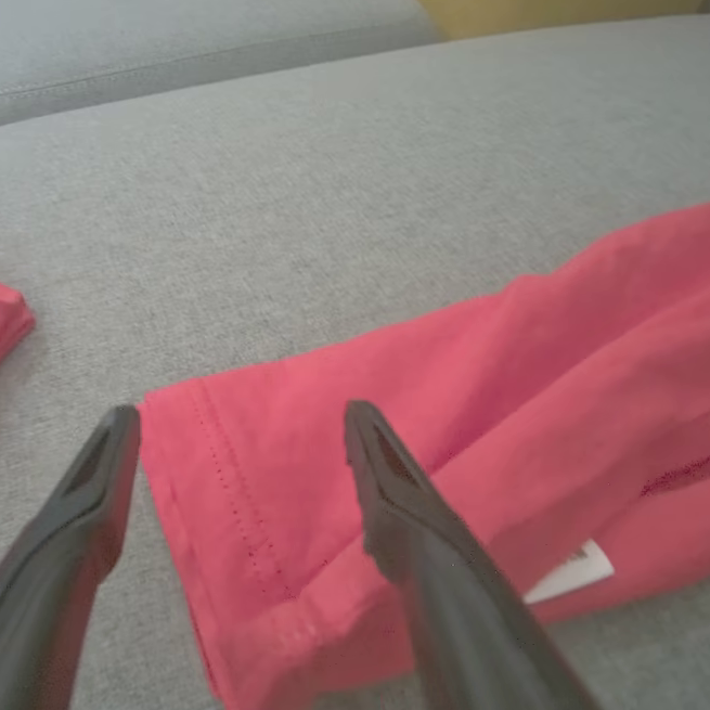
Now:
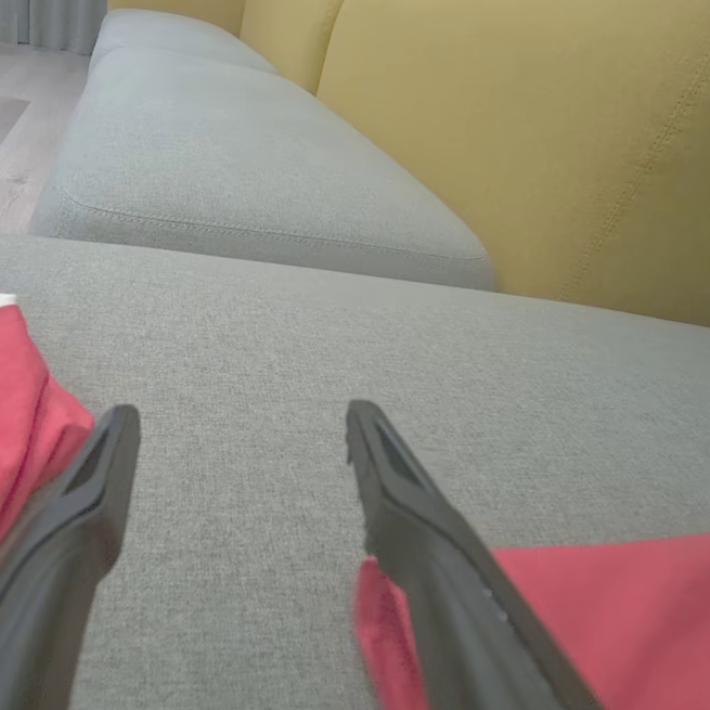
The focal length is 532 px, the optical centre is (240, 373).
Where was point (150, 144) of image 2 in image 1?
[18, 5]
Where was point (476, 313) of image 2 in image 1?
[416, 67]
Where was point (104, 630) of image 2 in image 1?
hidden
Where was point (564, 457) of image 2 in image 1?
[533, 182]
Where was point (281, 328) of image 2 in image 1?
[203, 146]
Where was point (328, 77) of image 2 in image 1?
out of view
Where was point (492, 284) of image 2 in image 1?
[438, 43]
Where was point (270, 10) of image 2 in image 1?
out of view
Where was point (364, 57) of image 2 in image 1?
out of view
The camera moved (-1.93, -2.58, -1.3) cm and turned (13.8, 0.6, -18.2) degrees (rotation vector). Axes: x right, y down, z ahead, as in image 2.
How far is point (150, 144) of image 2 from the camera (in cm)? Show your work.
In image 1: (18, 5)
Lens distortion: too large to triangulate
Depth ≈ 64.3 cm
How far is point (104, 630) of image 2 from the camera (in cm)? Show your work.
In image 1: hidden, so can't triangulate
Depth ≈ 16.2 cm
